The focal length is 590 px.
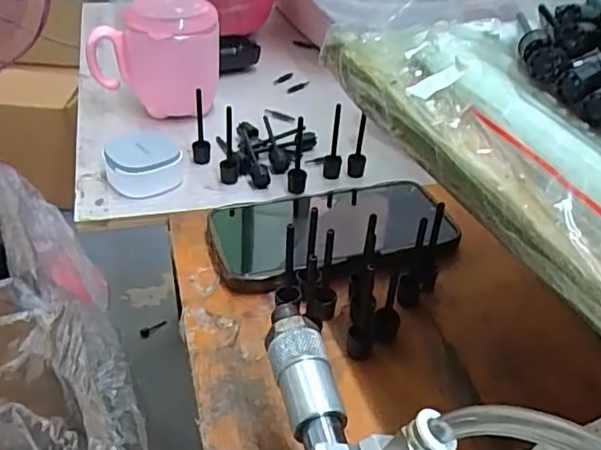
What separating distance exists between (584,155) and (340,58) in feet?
0.518

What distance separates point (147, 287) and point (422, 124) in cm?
119.4

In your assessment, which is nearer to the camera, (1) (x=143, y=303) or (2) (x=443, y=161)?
(2) (x=443, y=161)

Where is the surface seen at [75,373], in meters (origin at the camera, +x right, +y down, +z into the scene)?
(-0.246, 0.163, 0.652)

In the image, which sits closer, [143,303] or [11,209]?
[11,209]

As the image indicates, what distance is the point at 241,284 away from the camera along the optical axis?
363 millimetres

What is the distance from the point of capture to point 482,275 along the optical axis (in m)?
0.396

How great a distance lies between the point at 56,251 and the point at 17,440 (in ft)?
1.225

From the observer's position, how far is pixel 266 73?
62.9 centimetres

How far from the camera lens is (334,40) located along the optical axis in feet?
1.080

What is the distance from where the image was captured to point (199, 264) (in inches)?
15.16

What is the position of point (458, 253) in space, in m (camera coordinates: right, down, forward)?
(0.109, 0.020, 0.402)

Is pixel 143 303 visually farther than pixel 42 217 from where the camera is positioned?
Yes

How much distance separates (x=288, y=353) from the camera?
0.783ft

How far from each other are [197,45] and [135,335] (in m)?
0.898

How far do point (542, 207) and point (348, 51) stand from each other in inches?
6.28

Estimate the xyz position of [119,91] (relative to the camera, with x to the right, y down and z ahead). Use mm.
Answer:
(-167, -124, 550)

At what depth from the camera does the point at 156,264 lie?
4.453 ft

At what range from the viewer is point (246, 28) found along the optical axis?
0.681m

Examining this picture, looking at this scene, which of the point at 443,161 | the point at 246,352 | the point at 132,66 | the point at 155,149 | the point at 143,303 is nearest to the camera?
the point at 443,161

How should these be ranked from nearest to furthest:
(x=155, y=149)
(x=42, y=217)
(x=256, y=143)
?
(x=155, y=149) → (x=256, y=143) → (x=42, y=217)

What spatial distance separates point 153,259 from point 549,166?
48.09 inches

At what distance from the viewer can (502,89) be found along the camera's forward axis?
24.9 cm
